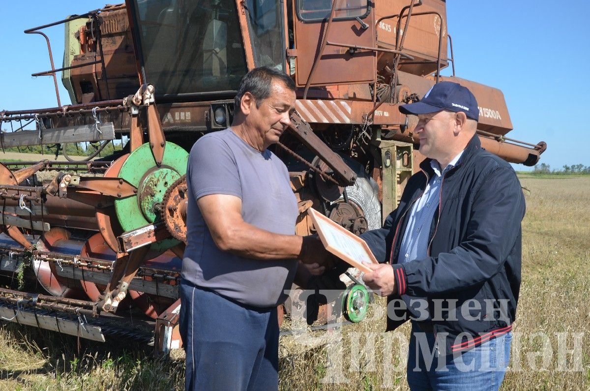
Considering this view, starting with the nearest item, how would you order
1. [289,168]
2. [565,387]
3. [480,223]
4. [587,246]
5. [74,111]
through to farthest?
[480,223], [565,387], [74,111], [289,168], [587,246]

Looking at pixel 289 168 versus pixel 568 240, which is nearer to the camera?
pixel 289 168

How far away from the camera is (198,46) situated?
5.41 meters

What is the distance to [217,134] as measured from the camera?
232cm

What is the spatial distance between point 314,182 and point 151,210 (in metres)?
1.92

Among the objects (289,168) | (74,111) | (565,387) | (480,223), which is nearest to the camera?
(480,223)

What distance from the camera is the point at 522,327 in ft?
14.1

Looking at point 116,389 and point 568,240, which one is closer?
point 116,389

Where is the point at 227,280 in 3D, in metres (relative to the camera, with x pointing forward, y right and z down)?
(2.20, -0.27, 0.34)

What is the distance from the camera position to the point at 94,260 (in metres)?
4.34

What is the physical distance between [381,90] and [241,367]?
5.03 metres

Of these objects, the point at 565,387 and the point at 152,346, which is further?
the point at 152,346

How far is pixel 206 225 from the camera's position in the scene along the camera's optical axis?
2.21 metres

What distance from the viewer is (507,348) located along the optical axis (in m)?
2.23

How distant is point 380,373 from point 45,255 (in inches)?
117

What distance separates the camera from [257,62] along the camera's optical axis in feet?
17.5

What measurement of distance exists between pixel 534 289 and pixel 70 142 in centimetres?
453

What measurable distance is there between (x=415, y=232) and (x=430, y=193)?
0.60 ft

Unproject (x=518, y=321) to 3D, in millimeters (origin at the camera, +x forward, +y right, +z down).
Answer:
(4398, 1773, 996)

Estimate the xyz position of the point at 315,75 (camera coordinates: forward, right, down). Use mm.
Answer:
(5742, 211, -1235)

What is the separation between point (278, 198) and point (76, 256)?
270 centimetres

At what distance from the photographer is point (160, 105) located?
224 inches

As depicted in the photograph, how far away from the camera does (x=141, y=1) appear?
18.4 feet
